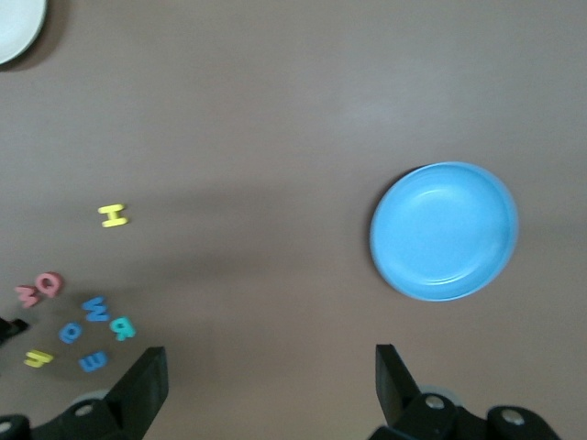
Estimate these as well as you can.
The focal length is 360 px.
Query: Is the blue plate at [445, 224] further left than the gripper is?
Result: no
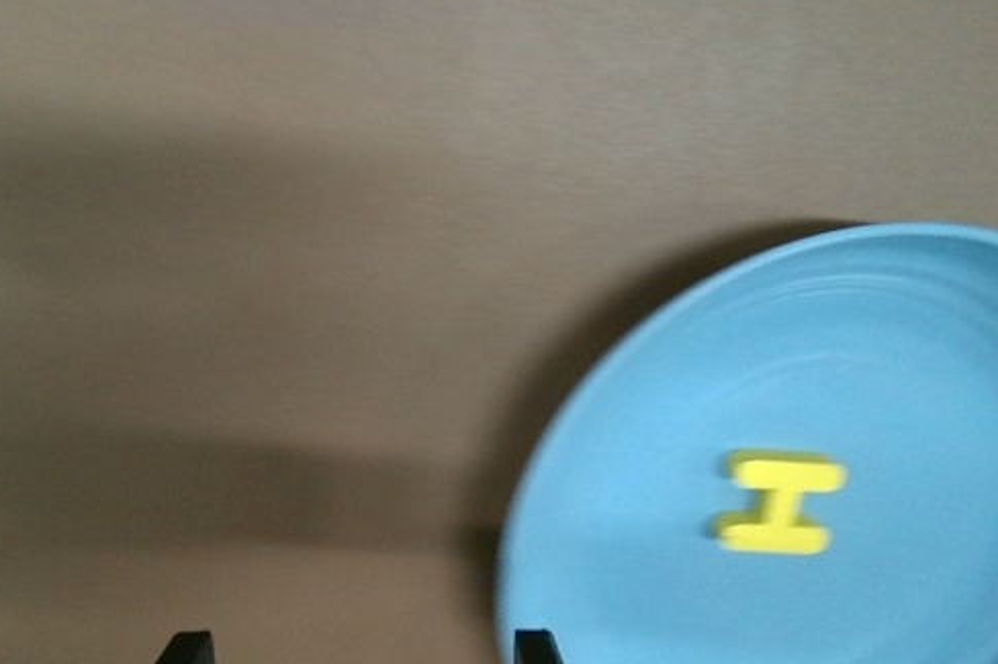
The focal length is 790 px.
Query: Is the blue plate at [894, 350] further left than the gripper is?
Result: no
